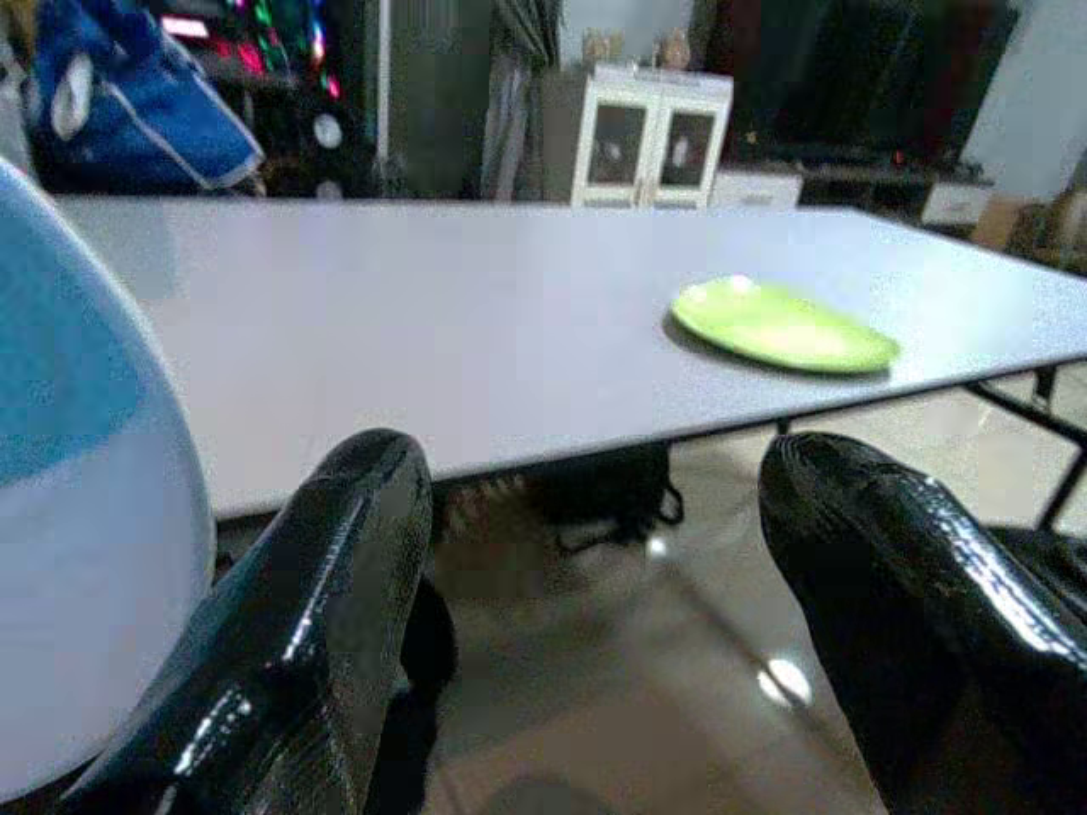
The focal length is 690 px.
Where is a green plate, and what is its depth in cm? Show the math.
Pixel: (783, 325)
Edge pixels: (677, 297), (896, 359)
Size in pixels = √((896 − 677)² + (359 − 297)²) = 228 px
Actual size ≈ 20.1 cm
Depth = focal length × actual size ÷ size in pixels = 690 × 20.1 ÷ 228 = 60.8 cm
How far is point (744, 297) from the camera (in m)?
0.70
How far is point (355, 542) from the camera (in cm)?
6.9
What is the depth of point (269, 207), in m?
0.81
